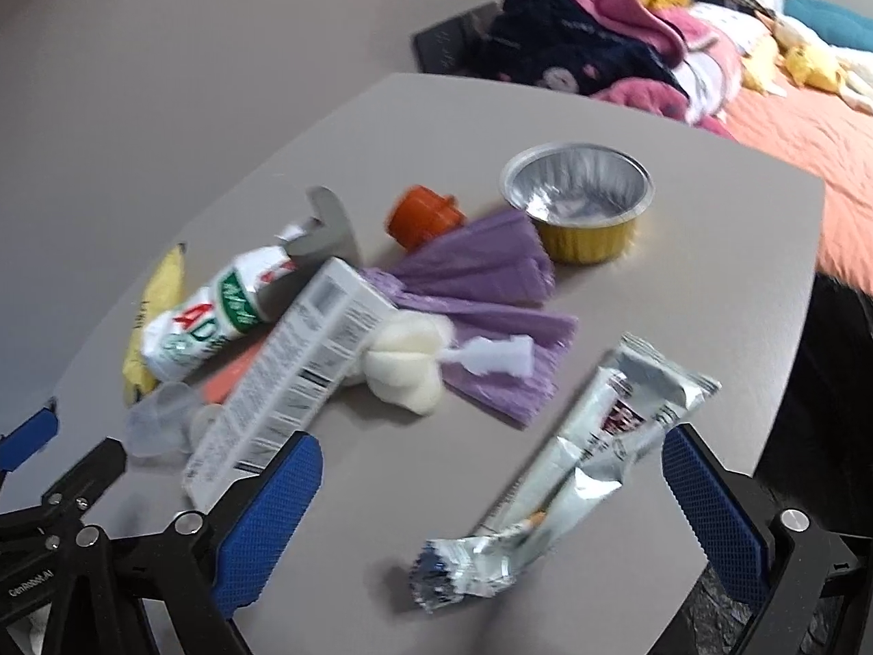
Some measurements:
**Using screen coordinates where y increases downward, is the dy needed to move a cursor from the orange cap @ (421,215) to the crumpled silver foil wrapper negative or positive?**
Positive.

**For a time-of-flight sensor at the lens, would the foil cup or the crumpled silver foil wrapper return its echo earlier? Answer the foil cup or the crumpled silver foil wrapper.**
The crumpled silver foil wrapper.

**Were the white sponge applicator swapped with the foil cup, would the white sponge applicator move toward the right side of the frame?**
Yes.

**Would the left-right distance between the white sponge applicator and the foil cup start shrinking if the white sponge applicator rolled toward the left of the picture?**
No.

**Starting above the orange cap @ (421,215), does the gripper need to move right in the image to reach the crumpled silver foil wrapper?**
Yes.

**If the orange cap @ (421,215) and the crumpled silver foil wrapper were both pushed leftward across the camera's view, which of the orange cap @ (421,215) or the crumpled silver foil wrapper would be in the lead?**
The orange cap.

